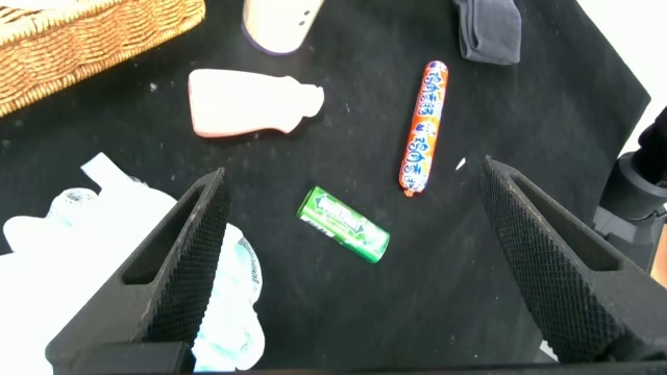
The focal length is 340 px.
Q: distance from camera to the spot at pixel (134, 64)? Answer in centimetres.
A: 27.1
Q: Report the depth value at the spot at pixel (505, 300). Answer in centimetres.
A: 34.8
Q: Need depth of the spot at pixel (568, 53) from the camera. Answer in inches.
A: 21.4
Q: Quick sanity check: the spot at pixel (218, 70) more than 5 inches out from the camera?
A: yes
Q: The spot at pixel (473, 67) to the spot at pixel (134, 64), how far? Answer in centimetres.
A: 39.2
